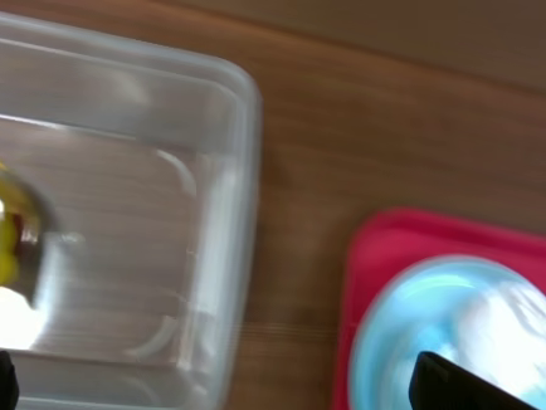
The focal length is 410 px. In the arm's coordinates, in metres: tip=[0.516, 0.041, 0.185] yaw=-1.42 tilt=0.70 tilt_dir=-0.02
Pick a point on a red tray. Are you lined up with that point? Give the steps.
Red tray: at (405, 237)
Spot straight below the gripper: (176, 339)
Gap right in the image ≈ 0.176 m
Gap up in the image ≈ 0.077 m
Image right, in the arm's axes = (cos(yaw), sin(yaw)) = (cos(-1.42), sin(-1.42)) = (0.150, -0.989)
Image up, in the arm's axes = (-sin(yaw), cos(yaw)) = (0.989, 0.150)
Move = gap right * image right + gap up * image up = 0.176 * (0.150, -0.989) + 0.077 * (0.989, 0.150) = (0.103, -0.163) m
Goal = tip + move = (0.516, 0.041) + (0.103, -0.163) = (0.619, -0.122) m
Length of the move = sqrt(0.103^2 + (-0.163)^2) = 0.193 m
Lined up (within 0.02 m)? 0.193 >= 0.02, so no
